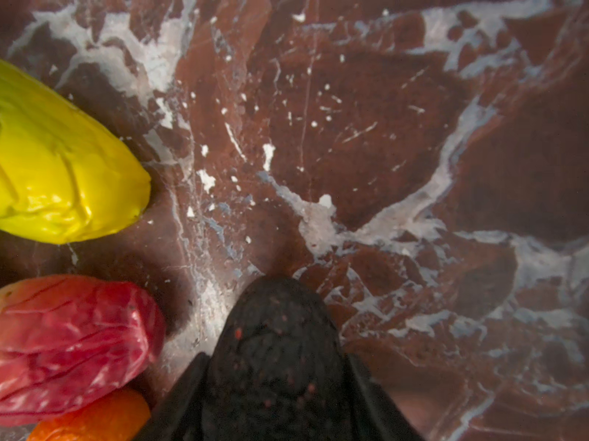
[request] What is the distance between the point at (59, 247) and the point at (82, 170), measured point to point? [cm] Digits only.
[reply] 6.8
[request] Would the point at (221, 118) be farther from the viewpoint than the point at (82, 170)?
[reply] yes
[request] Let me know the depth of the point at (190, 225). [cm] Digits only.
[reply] 10.8
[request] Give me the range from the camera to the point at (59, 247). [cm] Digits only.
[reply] 11.3
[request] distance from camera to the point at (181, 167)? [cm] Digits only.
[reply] 10.5
